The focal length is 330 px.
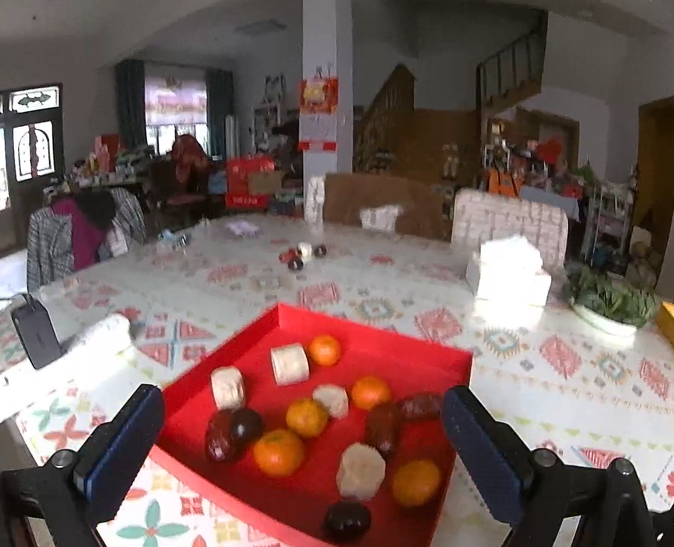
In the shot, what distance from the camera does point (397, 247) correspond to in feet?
2.437

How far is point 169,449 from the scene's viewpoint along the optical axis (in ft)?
0.686

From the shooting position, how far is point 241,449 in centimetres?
20.6

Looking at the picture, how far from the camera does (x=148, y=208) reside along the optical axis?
3.129 metres

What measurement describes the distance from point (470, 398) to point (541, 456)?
3.3 cm

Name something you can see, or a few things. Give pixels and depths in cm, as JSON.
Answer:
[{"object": "dark round fruit", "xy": [347, 520], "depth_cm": 15.5}, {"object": "white power strip", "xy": [57, 366], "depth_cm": 24.8}, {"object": "red tray", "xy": [417, 352], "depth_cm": 33.1}]

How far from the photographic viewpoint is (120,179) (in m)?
3.098

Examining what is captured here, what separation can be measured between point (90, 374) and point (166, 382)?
10.1cm

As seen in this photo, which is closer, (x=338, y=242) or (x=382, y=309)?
(x=382, y=309)

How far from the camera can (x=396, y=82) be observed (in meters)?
3.996

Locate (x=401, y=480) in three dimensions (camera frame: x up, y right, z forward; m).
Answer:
(-0.131, 0.045, 0.179)

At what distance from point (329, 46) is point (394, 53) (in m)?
2.702

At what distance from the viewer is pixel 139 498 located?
163 millimetres

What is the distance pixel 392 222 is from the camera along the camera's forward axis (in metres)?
1.045

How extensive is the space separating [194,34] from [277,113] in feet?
7.835

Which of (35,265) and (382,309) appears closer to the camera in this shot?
(382,309)

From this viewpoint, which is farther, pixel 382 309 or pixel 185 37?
pixel 185 37

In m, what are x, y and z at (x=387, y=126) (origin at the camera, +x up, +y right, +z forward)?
(1.940, 0.698, 4.018)
